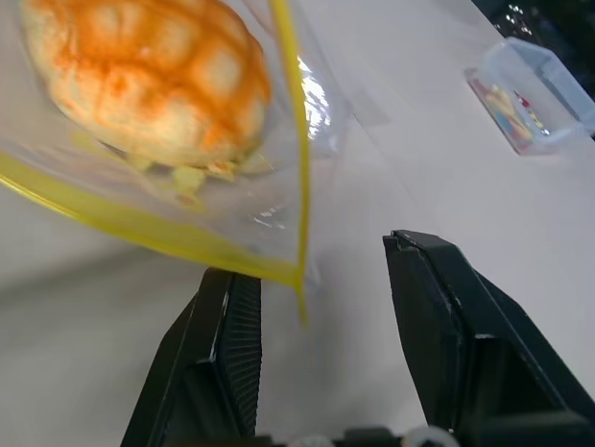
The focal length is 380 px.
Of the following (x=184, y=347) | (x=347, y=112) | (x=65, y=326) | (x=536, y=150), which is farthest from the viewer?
(x=536, y=150)

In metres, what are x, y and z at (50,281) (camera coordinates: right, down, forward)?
(-0.070, 0.016, 0.106)

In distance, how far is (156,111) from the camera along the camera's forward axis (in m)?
0.114

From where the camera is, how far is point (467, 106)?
33.9 centimetres

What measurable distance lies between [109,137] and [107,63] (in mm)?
22

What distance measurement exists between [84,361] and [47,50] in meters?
0.091

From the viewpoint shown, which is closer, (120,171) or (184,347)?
(184,347)

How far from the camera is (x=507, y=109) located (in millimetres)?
348

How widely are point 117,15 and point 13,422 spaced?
11.3 centimetres

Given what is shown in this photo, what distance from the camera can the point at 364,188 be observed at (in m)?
0.199

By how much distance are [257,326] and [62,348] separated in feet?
0.186

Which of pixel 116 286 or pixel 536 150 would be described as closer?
pixel 116 286

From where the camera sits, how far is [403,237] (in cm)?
9.0

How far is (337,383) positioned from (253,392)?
4.5 centimetres

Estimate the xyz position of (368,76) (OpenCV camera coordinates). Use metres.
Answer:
(0.049, -0.102, 0.261)

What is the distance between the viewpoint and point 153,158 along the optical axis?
0.128 meters

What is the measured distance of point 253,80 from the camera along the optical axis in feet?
0.443

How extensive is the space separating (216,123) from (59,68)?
0.158 feet

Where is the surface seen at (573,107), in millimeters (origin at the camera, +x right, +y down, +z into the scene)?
(265, -112, 364)

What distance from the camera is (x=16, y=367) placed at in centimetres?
9.3

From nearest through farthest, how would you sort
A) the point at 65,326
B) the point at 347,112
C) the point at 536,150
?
the point at 65,326
the point at 347,112
the point at 536,150

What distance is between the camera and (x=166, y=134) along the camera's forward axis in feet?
0.386
